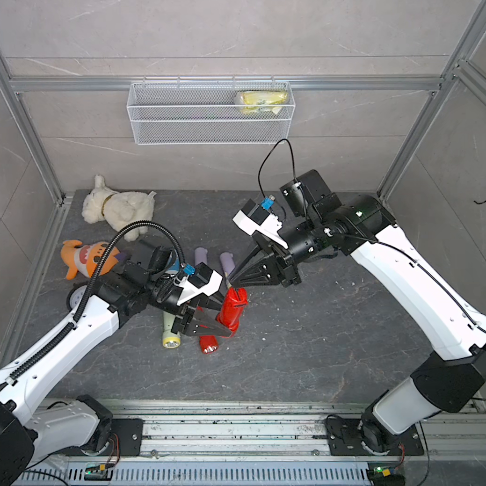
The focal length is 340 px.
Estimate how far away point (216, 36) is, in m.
0.854
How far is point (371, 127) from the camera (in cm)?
106.0
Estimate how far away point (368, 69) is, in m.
0.923
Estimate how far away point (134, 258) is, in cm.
59.3
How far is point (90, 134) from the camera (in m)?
1.074
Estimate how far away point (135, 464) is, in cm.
72.4
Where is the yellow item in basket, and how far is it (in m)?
(254, 101), 0.864 m
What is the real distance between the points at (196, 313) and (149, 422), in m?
0.379
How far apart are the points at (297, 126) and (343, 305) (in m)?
0.551
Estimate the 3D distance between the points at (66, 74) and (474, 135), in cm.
108.1
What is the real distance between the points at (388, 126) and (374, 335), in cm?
62.9
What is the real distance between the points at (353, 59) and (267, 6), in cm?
27.5
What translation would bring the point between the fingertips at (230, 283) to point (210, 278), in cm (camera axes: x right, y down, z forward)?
-3.4, -1.1, -1.4
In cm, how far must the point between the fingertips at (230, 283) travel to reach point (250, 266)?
4.9
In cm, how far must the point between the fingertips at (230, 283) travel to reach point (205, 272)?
4.9
